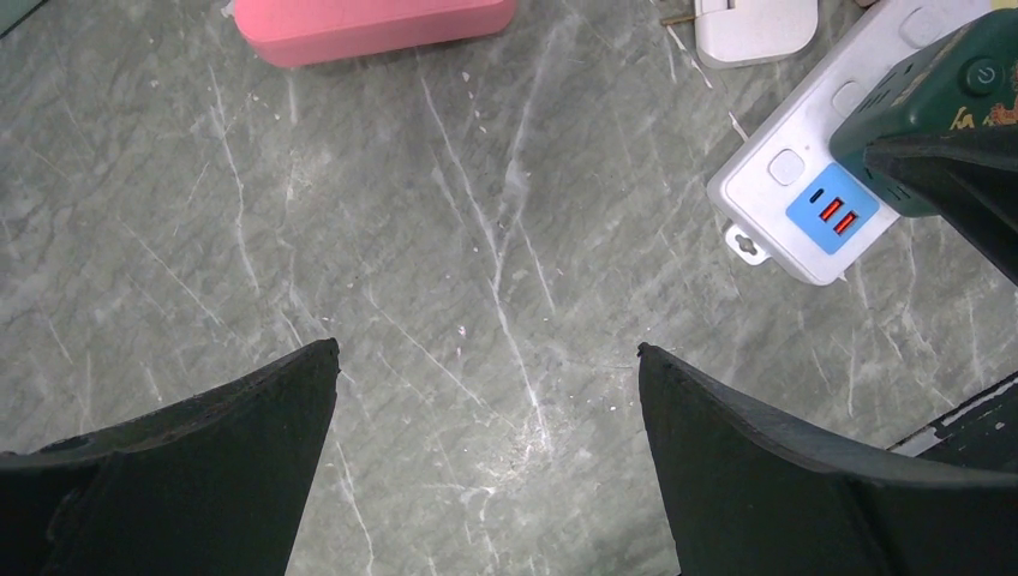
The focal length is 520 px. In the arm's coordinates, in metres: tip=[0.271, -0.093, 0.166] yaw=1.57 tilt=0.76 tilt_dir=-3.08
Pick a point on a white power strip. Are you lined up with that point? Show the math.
White power strip: at (765, 180)
Spot straight below the gripper: (515, 286)
Error right in the image ≈ 0.125 m
Error up in the image ≈ 0.058 m
Image right, in the arm's axes = (cos(yaw), sin(yaw)) = (cos(1.57), sin(1.57)) = (0.001, 1.000)
Image up, in the arm's axes = (-sin(yaw), cos(yaw)) = (-1.000, 0.001)
Move = error right * image right + error up * image up = 0.125 * (0.001, 1.000) + 0.058 * (-1.000, 0.001) = (-0.058, 0.125) m
Target = tip + move = (0.271, -0.093) + (-0.058, 0.125) = (0.213, 0.032) m
Distance to move = sqrt((-0.058)^2 + 0.125^2) = 0.138 m
Lined up (within 0.02 m)? 0.138 >= 0.02, so no
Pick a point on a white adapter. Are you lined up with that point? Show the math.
White adapter: at (750, 30)
Spot straight below the gripper: (515, 286)
Error right in the image ≈ 0.118 m
Error up in the image ≈ 0.133 m
Image right, in the arm's axes = (cos(yaw), sin(yaw)) = (cos(1.57), sin(1.57)) = (0.001, 1.000)
Image up, in the arm's axes = (-sin(yaw), cos(yaw)) = (-1.000, 0.001)
Move = error right * image right + error up * image up = 0.118 * (0.001, 1.000) + 0.133 * (-1.000, 0.001) = (-0.133, 0.118) m
Target = tip + move = (0.271, -0.093) + (-0.133, 0.118) = (0.138, 0.025) m
Distance to move = sqrt((-0.133)^2 + 0.118^2) = 0.178 m
Lined up (within 0.02 m)? 0.178 >= 0.02, so no
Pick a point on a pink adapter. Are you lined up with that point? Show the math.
Pink adapter: at (301, 33)
Spot straight below the gripper: (515, 286)
Error right in the image ≈ -0.099 m
Error up in the image ≈ 0.125 m
Image right, in the arm's axes = (cos(yaw), sin(yaw)) = (cos(1.57), sin(1.57)) = (0.001, 1.000)
Image up, in the arm's axes = (-sin(yaw), cos(yaw)) = (-1.000, 0.001)
Move = error right * image right + error up * image up = -0.099 * (0.001, 1.000) + 0.125 * (-1.000, 0.001) = (-0.125, -0.099) m
Target = tip + move = (0.271, -0.093) + (-0.125, -0.099) = (0.146, -0.192) m
Distance to move = sqrt((-0.125)^2 + (-0.099)^2) = 0.159 m
Lined up (within 0.02 m)? 0.159 >= 0.02, so no
